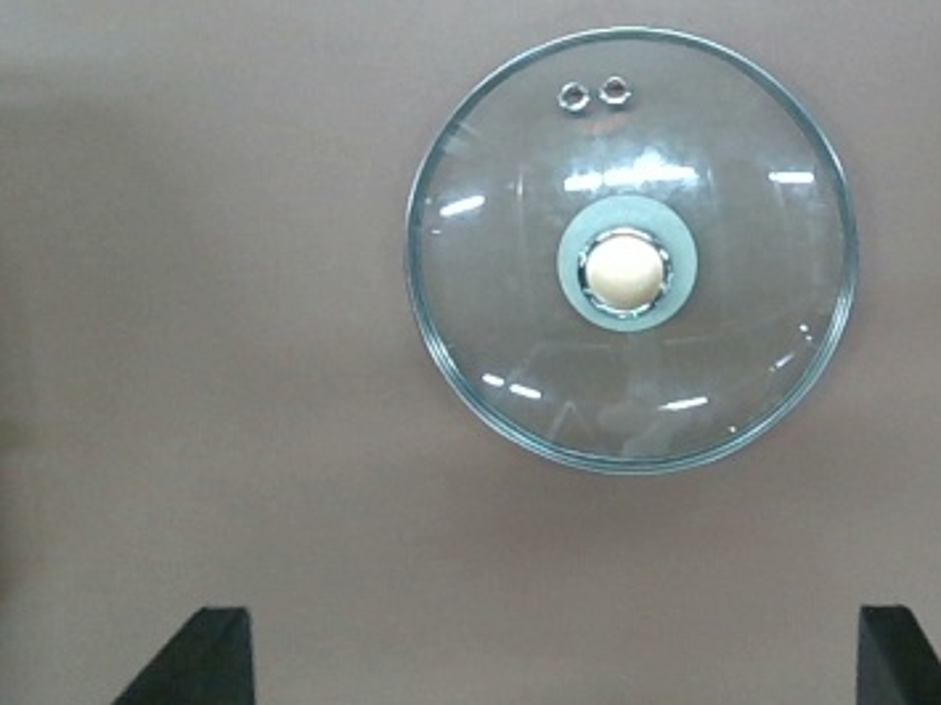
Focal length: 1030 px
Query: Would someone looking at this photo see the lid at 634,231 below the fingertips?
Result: No.
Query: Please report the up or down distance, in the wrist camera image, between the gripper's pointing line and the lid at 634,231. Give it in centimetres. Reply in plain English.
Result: Roughly 3.8 cm up.
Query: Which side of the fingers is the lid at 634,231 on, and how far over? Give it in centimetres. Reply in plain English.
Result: Estimate: 1.5 cm right.
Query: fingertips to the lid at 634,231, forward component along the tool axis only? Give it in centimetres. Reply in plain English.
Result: About 33.8 cm, forward only.
